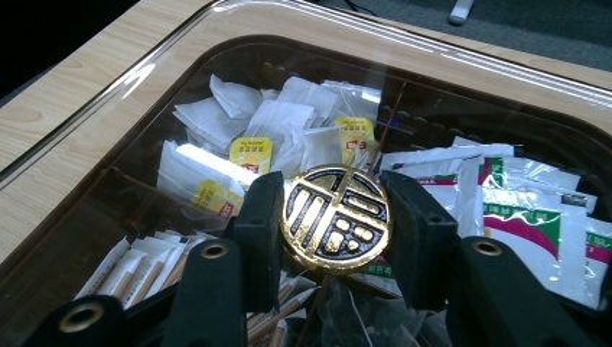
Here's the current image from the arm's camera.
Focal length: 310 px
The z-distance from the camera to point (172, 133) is 0.187 m.
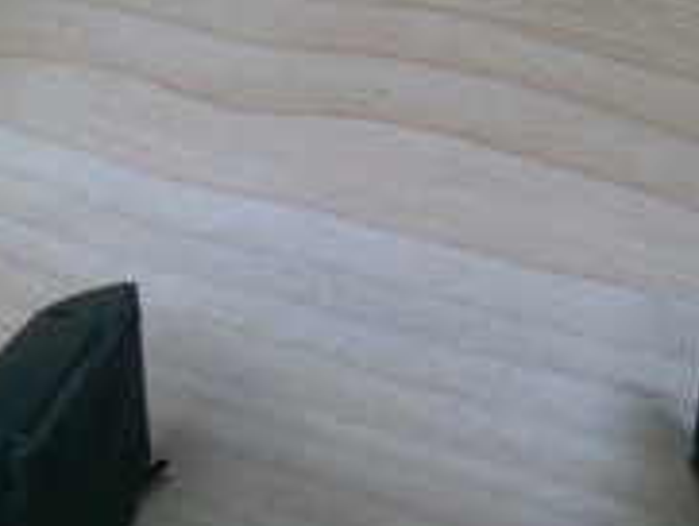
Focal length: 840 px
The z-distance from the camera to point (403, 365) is 0.111 m.
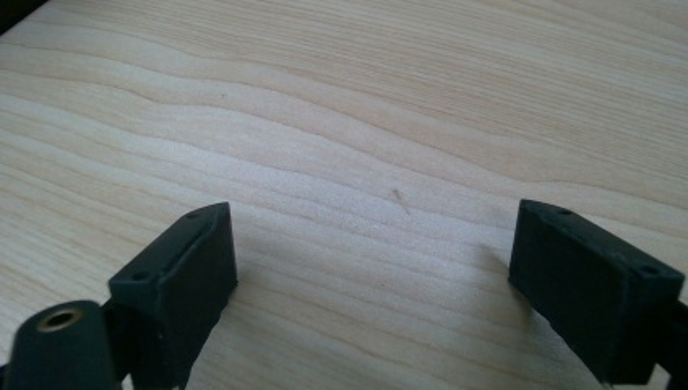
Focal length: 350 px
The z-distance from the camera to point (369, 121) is 0.130 m.
